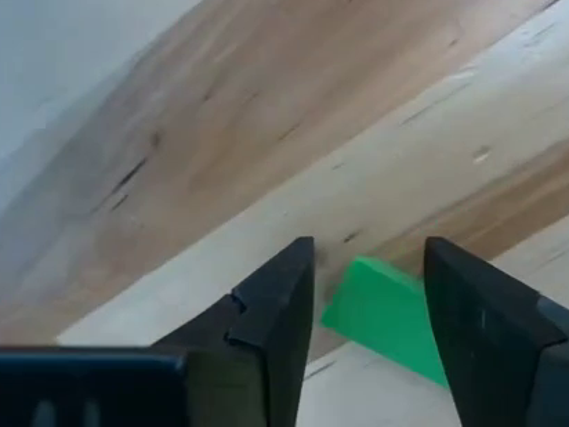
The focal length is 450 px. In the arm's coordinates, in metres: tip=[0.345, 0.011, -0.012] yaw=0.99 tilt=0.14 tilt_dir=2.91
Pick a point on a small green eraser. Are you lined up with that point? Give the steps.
Small green eraser: at (377, 310)
Where the gripper would land: (377, 260)
Offset right in the image ≈ 0.000 m
Offset up in the image ≈ -0.013 m
Image right, in the arm's axes = (cos(yaw), sin(yaw)) = (cos(0.99), sin(0.99)) = (0.549, 0.836)
Image up, in the arm's axes = (-sin(yaw), cos(yaw)) = (-0.836, 0.549)
Move = offset right × image right + offset up × image up = 0.000 × (0.549, 0.836) + (-0.013) × (-0.836, 0.549) = (0.011, -0.007) m
Target = tip + move = (0.345, 0.011) + (0.011, -0.007) = (0.356, 0.004) m
Distance to move = √(0.011² + (-0.007)²) = 0.013 m
Lined up (within 0.02 m)? 0.013 < 0.02, so yes
